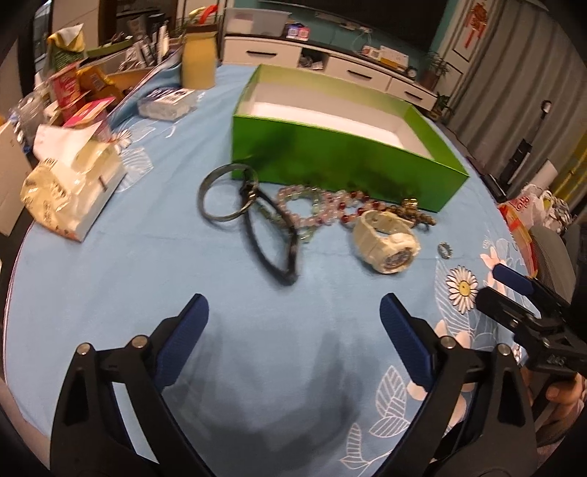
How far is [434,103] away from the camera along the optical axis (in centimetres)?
170.0

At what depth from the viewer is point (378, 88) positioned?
1623 mm

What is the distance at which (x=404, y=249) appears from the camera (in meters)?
0.168

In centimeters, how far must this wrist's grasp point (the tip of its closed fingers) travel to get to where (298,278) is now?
4.3

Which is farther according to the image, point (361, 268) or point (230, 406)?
point (361, 268)

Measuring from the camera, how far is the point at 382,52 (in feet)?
4.937

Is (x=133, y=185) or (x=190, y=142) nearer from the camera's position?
(x=133, y=185)

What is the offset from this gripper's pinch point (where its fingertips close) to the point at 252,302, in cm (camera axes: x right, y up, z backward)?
(-2.9, -1.5, -2.4)

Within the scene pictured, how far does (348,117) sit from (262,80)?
6.44 inches

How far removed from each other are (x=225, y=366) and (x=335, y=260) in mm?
122

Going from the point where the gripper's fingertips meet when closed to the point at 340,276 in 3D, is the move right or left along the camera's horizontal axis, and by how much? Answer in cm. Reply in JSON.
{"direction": "right", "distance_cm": 3.9}

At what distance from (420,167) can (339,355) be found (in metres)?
0.195

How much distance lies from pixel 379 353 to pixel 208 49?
0.497 meters

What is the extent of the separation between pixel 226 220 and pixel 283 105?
0.852 feet

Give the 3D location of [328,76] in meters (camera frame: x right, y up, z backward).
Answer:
(0.054, 0.247, -0.292)

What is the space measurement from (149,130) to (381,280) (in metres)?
0.336

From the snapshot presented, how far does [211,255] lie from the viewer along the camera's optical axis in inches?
6.60

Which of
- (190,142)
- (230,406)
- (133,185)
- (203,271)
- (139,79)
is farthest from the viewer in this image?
(139,79)

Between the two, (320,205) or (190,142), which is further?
(190,142)

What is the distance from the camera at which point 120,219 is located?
163mm

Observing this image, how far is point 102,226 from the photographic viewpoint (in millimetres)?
154

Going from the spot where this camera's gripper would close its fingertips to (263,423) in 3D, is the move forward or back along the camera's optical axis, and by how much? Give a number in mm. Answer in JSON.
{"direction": "back", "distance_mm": 24}

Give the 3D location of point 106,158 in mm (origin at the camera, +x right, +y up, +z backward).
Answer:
(-179, 71, -151)

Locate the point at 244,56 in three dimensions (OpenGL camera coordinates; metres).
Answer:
(-0.382, 1.359, -1.312)

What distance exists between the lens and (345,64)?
1.432m

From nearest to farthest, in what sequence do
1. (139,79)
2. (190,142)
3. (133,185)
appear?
1. (133,185)
2. (190,142)
3. (139,79)

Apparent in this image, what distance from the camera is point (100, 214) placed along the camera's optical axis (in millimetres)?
160
